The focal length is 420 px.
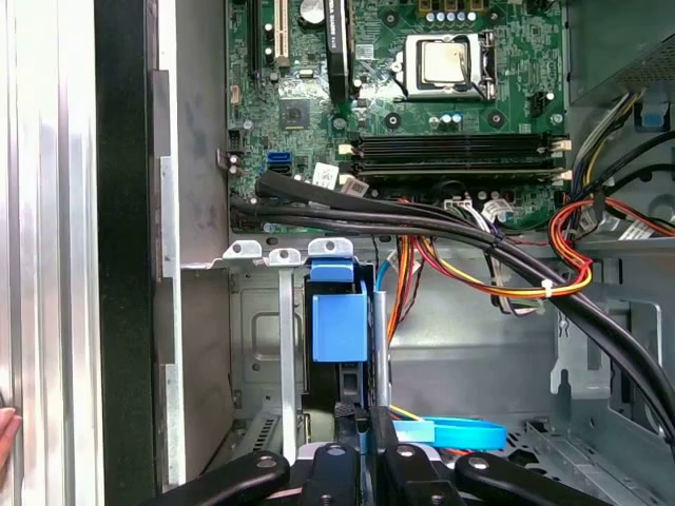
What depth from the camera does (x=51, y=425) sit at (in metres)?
0.324

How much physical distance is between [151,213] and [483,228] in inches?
7.40

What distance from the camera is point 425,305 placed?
1.042 ft

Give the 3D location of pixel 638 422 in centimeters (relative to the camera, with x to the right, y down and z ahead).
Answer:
(21.2, 11.6, 29.1)

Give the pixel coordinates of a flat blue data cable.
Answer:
(454, 432)

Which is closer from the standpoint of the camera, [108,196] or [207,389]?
[108,196]

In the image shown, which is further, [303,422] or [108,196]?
[303,422]

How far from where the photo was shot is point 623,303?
303 mm

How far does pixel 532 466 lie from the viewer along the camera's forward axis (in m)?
0.256

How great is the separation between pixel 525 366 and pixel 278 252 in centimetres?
24.2

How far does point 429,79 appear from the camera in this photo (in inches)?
11.59

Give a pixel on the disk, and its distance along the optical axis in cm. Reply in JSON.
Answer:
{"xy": [340, 326], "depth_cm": 16.0}

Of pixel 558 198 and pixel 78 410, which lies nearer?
pixel 558 198

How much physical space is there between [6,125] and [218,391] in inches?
10.52

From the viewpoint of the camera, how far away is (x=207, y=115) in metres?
0.263

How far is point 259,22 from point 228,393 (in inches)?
10.49

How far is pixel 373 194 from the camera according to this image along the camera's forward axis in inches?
11.48

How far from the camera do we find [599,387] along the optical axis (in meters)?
0.257

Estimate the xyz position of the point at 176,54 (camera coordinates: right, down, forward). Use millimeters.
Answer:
(-60, -76, 155)
